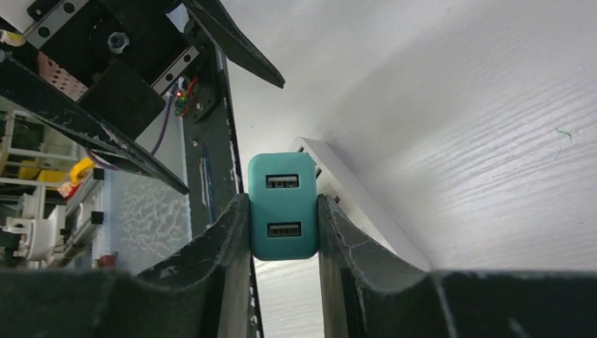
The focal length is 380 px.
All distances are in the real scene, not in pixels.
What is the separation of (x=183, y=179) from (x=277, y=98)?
22.2 cm

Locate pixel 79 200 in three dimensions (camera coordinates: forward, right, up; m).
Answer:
(0.928, -0.551, -0.080)

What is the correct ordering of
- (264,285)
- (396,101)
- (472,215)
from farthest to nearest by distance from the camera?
(264,285) → (396,101) → (472,215)

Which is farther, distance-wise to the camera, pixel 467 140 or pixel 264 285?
pixel 264 285

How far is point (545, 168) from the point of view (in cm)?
22.1

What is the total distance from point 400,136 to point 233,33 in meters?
0.150

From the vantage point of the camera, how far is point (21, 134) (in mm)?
4091

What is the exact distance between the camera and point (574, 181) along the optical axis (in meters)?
0.210

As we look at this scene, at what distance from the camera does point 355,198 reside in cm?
28.7

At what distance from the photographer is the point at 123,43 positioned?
0.245m

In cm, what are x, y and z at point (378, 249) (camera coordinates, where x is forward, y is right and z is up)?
(9.2, 1.9, -1.9)

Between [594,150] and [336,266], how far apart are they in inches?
7.79

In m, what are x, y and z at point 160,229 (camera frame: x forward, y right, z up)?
(0.593, -0.220, -0.096)

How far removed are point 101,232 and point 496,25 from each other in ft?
2.756

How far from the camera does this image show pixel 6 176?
12.008ft

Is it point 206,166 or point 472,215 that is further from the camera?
point 206,166

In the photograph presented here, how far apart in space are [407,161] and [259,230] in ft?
0.602

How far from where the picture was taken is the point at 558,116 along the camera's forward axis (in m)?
0.220

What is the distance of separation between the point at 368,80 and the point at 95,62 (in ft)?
0.700

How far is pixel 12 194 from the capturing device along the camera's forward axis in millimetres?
3408

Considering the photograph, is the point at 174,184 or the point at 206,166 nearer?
the point at 174,184

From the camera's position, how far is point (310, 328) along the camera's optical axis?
0.339 metres

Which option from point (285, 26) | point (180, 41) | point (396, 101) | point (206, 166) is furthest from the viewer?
point (206, 166)
